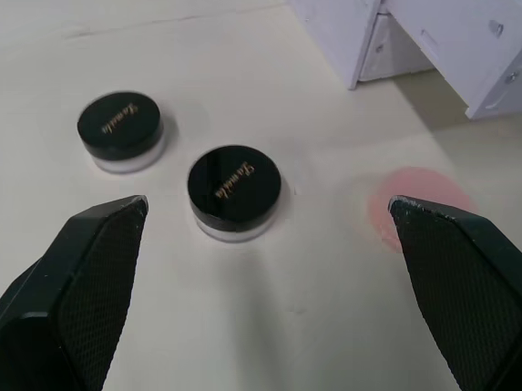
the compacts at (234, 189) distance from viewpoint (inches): 8.2
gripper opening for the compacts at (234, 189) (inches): 2.1
